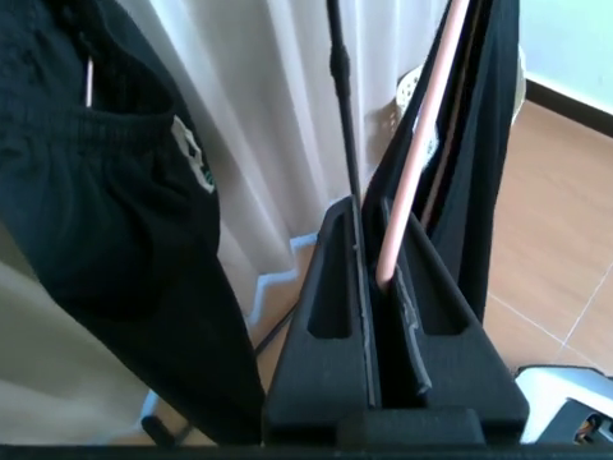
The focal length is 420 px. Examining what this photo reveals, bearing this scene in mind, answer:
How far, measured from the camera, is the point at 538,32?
58.61 inches

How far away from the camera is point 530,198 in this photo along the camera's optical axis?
4.586 ft

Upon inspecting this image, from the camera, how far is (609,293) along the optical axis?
1.175 meters

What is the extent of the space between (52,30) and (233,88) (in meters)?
0.443

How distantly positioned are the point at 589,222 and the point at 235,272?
115.9 centimetres

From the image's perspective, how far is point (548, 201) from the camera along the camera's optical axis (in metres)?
1.381

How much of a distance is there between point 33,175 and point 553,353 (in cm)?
128.0

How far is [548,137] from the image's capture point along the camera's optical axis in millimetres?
1524

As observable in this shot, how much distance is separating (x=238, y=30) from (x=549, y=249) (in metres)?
1.136

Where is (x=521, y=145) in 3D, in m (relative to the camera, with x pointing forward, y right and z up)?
(1.531, 0.828, 0.327)

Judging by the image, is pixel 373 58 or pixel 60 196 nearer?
pixel 60 196

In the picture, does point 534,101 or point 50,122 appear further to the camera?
point 534,101

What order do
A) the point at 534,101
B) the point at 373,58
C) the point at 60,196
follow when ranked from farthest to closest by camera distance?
the point at 534,101, the point at 373,58, the point at 60,196

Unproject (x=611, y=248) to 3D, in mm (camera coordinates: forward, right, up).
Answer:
(1246, 975, -60)

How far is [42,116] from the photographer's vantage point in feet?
1.007

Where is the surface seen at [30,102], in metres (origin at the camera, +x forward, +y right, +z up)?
(0.297, -0.188, 0.087)

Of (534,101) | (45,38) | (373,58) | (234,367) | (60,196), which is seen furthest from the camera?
(534,101)

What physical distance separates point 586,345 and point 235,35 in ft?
3.958

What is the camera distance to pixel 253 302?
1.366 metres

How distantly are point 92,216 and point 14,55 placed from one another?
14.9cm

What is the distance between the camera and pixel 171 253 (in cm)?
39.4

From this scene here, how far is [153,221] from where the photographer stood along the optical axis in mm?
375

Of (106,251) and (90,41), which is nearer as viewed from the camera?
(106,251)
